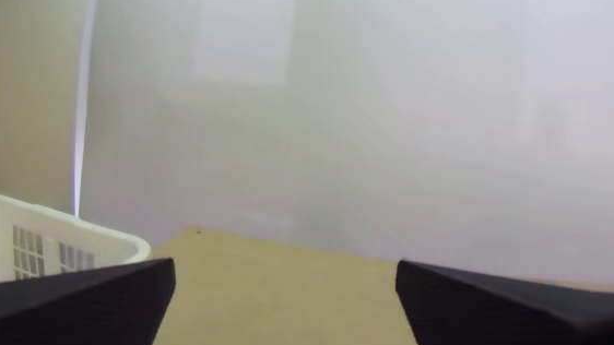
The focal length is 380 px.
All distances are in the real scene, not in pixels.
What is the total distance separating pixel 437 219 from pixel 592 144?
361 mm

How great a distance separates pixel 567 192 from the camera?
60.5cm

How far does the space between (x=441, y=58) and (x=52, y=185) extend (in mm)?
918

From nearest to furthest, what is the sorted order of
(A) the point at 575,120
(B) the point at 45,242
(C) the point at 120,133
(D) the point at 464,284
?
(D) the point at 464,284 < (B) the point at 45,242 < (A) the point at 575,120 < (C) the point at 120,133

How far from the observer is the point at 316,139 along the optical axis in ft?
2.184

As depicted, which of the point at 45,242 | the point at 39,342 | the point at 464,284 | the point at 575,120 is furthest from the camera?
the point at 575,120

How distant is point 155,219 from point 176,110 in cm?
23.6

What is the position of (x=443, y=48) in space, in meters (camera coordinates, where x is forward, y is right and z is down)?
(0.604, 0.239, -0.215)

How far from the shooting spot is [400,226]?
2.190 feet

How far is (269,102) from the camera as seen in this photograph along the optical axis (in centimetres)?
66.7

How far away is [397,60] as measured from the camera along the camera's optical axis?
620 mm

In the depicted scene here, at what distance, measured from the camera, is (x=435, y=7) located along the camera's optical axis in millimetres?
592

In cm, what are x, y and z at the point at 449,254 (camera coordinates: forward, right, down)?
(66.1, 26.9, 15.4)

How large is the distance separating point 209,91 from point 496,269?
25.56 inches

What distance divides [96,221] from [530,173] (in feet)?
3.046

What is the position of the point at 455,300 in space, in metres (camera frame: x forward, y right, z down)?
(0.078, 0.034, 0.029)

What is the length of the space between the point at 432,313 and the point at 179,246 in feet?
1.319

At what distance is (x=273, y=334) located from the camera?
0.996 ft

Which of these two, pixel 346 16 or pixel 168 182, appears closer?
pixel 346 16

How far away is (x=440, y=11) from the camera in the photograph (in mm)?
592

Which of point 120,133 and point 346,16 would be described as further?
point 120,133

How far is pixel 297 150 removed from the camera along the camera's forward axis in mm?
674

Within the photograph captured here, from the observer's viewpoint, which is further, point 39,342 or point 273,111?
point 273,111
